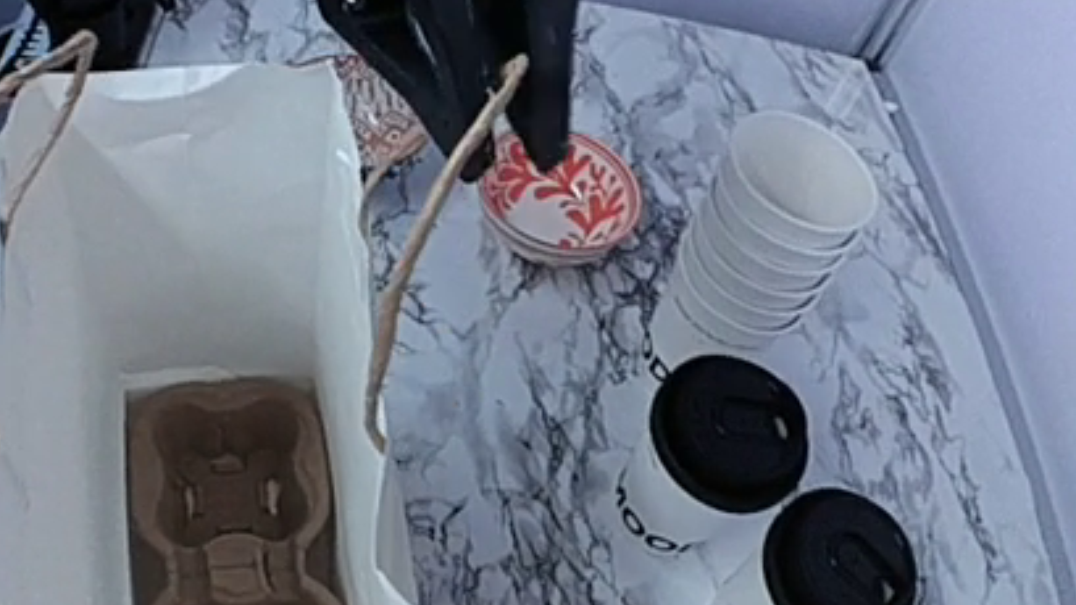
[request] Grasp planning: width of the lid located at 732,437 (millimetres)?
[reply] approx. 86 millimeters
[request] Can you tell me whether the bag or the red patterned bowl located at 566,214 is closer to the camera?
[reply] the bag
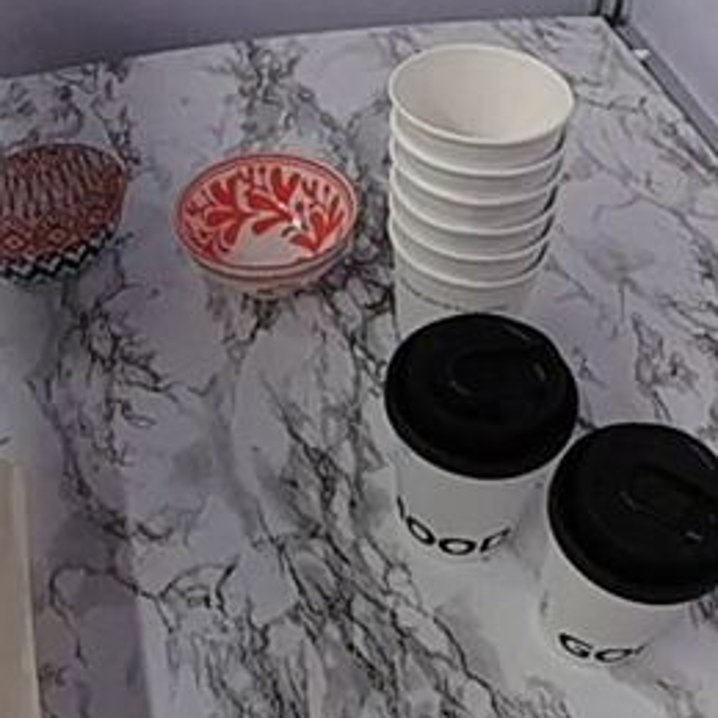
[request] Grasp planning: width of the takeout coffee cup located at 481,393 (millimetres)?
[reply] approx. 80 millimeters
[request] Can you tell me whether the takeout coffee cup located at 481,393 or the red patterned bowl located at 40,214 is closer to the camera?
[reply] the takeout coffee cup
